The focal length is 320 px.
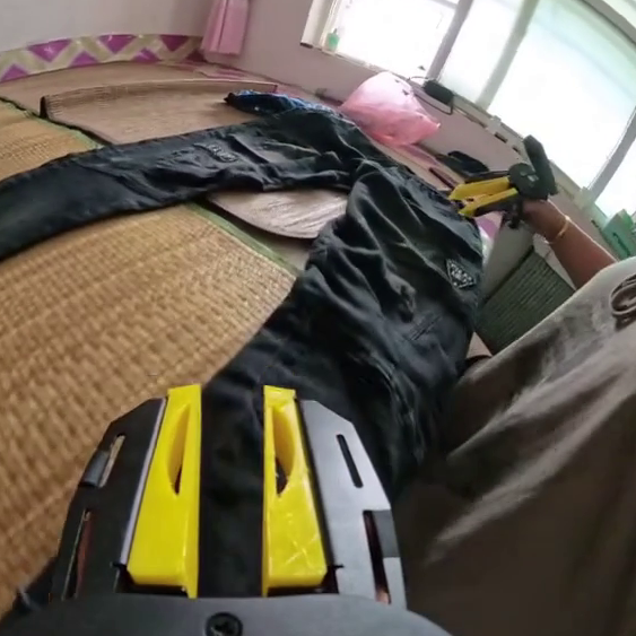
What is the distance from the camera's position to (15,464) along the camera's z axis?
11.8cm

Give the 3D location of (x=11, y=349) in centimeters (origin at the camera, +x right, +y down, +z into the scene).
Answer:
(-22.7, 1.2, 16.5)

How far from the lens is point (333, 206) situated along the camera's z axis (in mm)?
546

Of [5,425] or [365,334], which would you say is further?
[365,334]

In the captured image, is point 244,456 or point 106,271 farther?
point 106,271

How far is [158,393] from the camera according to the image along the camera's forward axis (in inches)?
7.81

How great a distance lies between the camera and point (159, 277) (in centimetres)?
27.5

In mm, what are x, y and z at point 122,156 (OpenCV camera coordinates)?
(-282, -271, 411)

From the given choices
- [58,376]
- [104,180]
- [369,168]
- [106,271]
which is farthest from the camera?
[369,168]

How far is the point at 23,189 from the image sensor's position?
283mm

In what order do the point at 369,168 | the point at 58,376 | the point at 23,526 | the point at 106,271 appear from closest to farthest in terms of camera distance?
1. the point at 23,526
2. the point at 58,376
3. the point at 106,271
4. the point at 369,168

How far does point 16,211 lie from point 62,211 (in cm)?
6.3

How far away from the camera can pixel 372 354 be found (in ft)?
0.943

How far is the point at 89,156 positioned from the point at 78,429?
1.455ft

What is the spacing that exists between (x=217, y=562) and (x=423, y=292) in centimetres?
42.8

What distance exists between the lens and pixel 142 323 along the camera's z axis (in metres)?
0.232

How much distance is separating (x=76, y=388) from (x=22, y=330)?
0.079 metres

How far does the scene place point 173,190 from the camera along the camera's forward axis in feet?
1.265

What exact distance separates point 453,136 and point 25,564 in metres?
2.024

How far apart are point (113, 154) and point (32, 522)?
0.515 meters

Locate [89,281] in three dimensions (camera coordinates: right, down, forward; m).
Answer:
(-0.198, -0.042, 0.236)

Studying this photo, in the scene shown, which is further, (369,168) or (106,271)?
(369,168)

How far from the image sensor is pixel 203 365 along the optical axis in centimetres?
23.1
